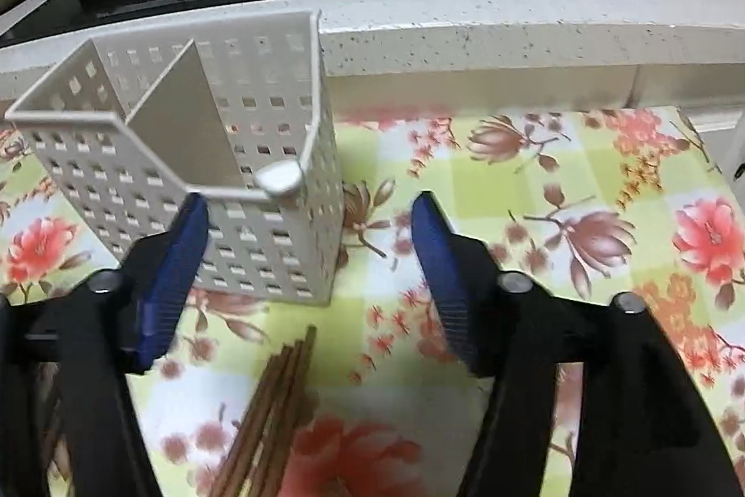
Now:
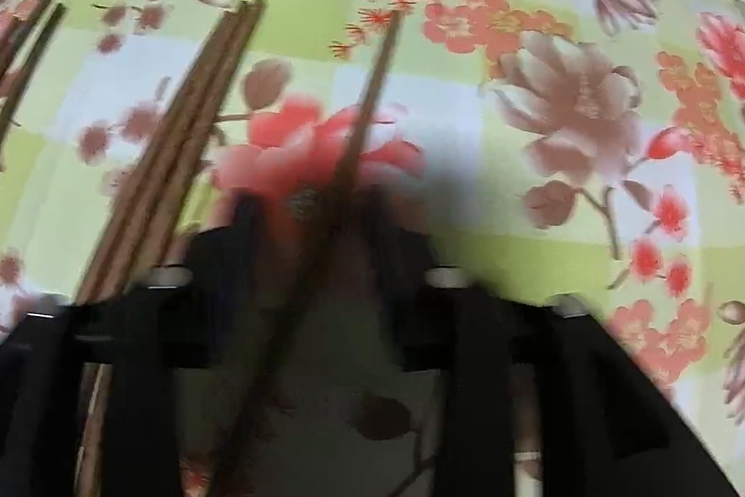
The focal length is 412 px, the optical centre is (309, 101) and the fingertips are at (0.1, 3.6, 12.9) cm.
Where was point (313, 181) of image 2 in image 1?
[343, 474]
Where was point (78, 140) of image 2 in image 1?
[162, 446]
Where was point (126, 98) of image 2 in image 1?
[195, 418]
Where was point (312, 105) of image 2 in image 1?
[336, 423]
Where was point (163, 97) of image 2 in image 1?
[223, 419]
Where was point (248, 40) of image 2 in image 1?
[294, 380]
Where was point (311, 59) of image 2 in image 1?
[332, 387]
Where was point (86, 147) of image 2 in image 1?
[170, 451]
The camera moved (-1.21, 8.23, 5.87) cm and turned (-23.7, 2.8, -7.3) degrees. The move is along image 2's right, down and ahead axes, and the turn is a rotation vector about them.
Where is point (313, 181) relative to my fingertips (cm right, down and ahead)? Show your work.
Same point in image 1: (343, 474)
Lens distortion: too large to triangulate
Estimated depth ≈ 13.7 cm
Right of the camera = (x - centre x) · depth / focal length = (313 - 309) · 13.7 / 412 = 0.1 cm
Down from the camera = (y - centre y) · depth / focal length = (181 - 101) · 13.7 / 412 = 2.7 cm
Offset = (right, down, depth) - fingertips = (0.1, 2.7, 13.7) - (0.1, 3.6, 12.9) = (0.0, -0.9, 0.8) cm
Is that point where the fingertips would close? maybe
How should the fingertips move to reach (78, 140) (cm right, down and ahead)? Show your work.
Same point in image 1: (162, 446)
Lens distortion: too large to triangulate
Estimated depth ≈ 14.9 cm
Right of the camera ≈ -9.5 cm
Down from the camera ≈ 1.6 cm
Offset = (right, down, depth) - fingertips = (-9.5, 1.6, 14.9) - (0.1, 3.6, 12.9) = (-9.6, -2.0, 2.0) cm
Is that point where the fingertips would close? no
